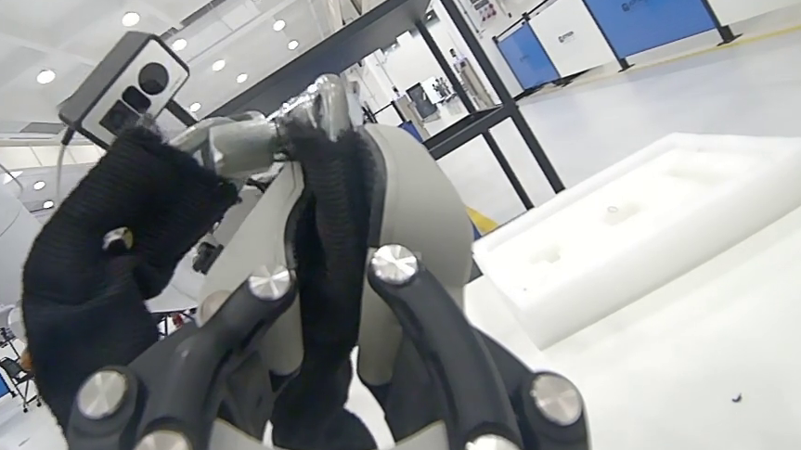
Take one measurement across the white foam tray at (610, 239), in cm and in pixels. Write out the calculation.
True span ≈ 30.0 cm
Edge pixels: (504, 298), (792, 138)
Span in the image = √((792 − 504)² + (298 − 138)²) = 329 px
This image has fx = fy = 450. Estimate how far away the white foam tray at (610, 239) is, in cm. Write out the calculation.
Depth = focal length × true span ÷ span in the image = 450 × 30.0 ÷ 329 = 41.0 cm
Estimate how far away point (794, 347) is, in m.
0.253
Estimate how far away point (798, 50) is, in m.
2.220
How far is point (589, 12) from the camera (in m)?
4.173
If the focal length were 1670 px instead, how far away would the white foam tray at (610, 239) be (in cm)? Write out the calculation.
Depth = focal length × true span ÷ span in the image = 1670 × 30.0 ÷ 329 = 152.3 cm
